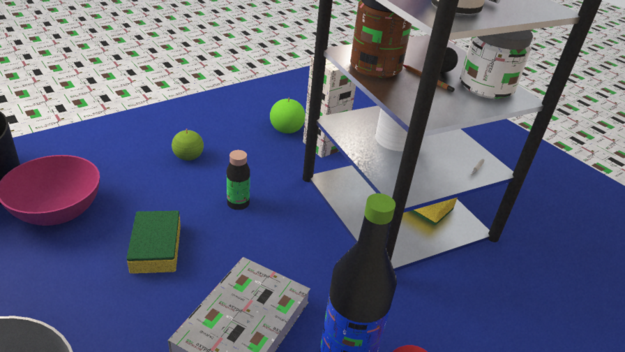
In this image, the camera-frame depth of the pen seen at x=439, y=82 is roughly 0.790 m.
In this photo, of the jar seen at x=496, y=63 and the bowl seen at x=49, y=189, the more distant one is the bowl.
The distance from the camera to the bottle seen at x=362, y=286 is 0.566 m.
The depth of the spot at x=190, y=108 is 1.217 m.
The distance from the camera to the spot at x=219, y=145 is 1.107 m.
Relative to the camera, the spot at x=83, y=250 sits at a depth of 0.839 m.
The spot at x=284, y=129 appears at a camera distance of 1.135 m.
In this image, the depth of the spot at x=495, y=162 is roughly 0.886 m.
